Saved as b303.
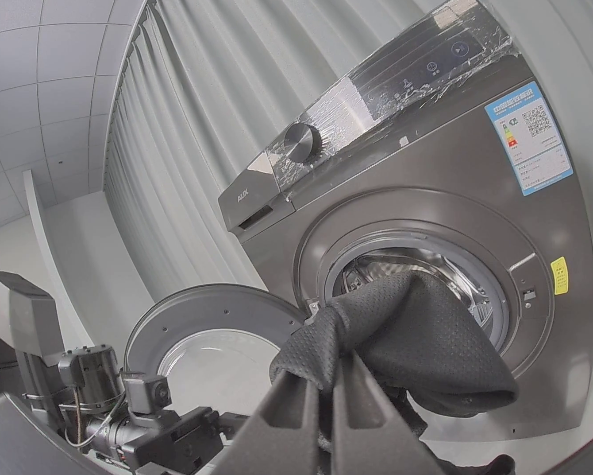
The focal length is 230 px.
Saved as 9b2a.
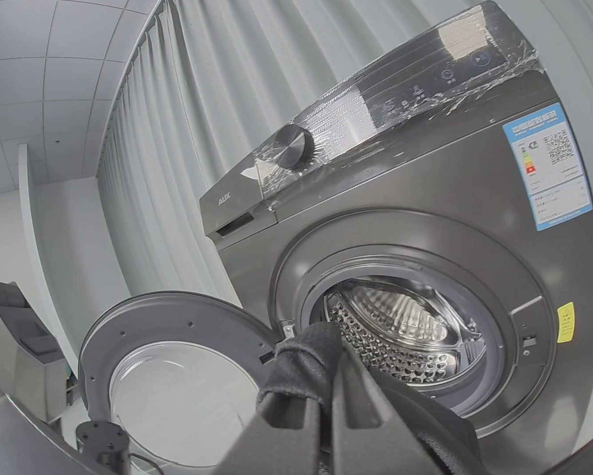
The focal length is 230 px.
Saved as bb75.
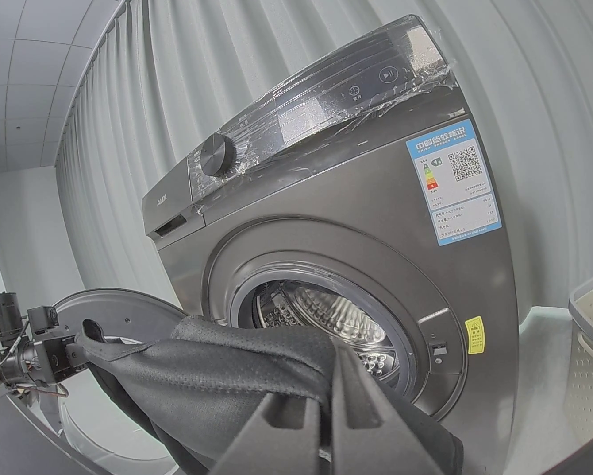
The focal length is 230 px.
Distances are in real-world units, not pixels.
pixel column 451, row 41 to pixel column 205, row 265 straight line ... 951 mm
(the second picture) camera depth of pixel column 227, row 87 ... 1019 mm
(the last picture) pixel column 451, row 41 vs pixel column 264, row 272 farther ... Pixel column 451, row 41
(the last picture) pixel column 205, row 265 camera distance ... 397 mm
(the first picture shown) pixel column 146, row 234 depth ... 2542 mm
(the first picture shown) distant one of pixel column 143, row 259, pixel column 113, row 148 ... Pixel column 143, row 259
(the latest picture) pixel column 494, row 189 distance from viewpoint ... 167 mm
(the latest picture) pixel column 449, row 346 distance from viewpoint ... 234 mm
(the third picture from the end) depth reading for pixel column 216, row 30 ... 929 mm
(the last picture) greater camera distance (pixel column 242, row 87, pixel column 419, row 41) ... Pixel column 242, row 87
